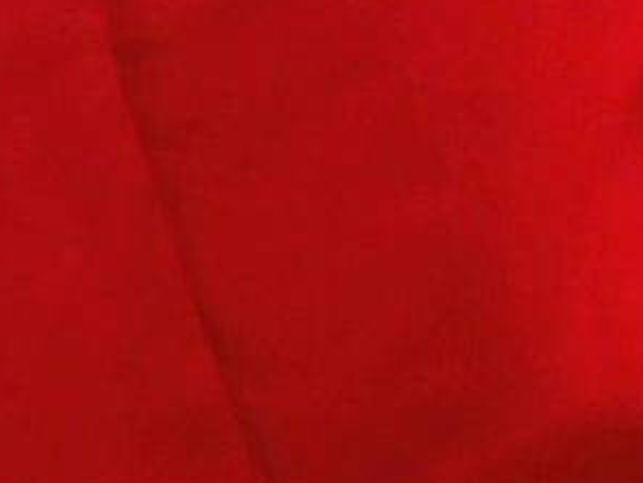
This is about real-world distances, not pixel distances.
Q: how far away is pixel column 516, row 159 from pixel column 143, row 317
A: 62 millimetres
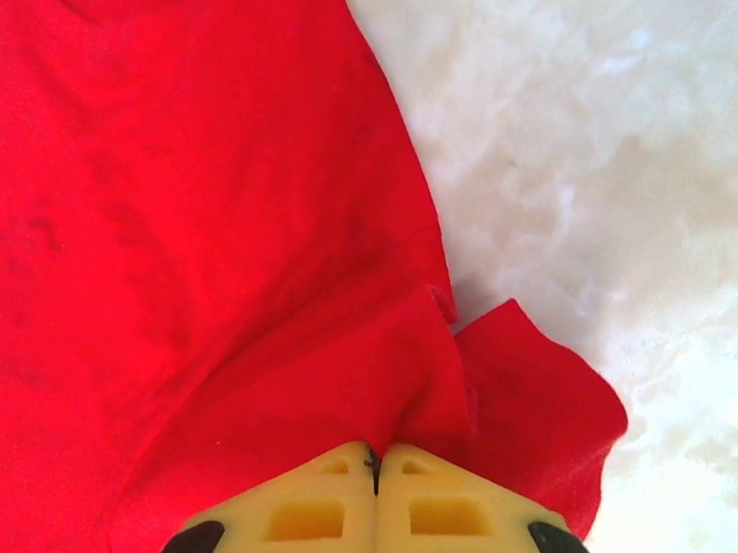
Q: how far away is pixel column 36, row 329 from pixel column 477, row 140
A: 231 millimetres
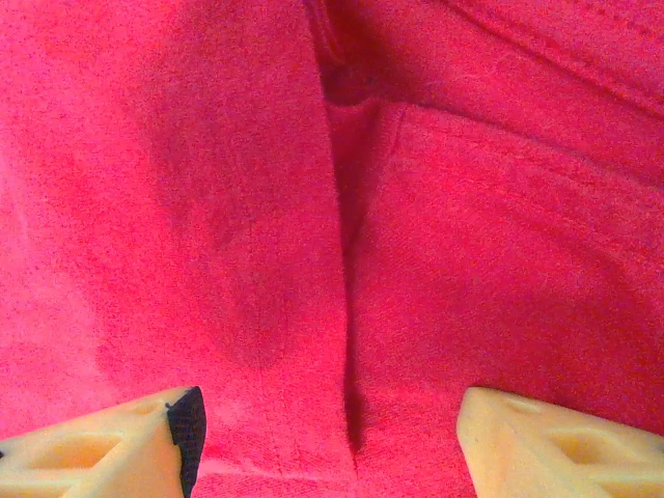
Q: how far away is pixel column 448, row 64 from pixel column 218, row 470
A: 114 millimetres
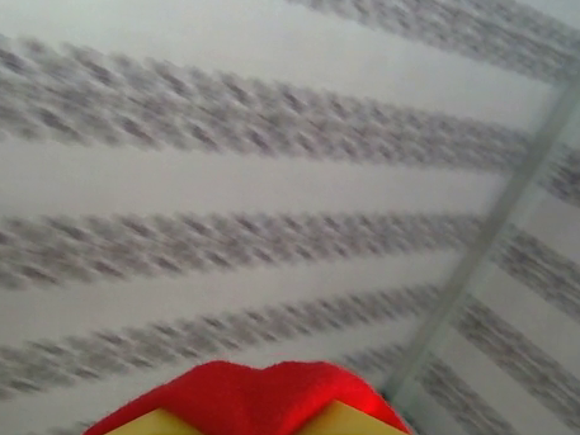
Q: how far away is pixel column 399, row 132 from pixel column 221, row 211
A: 224 millimetres
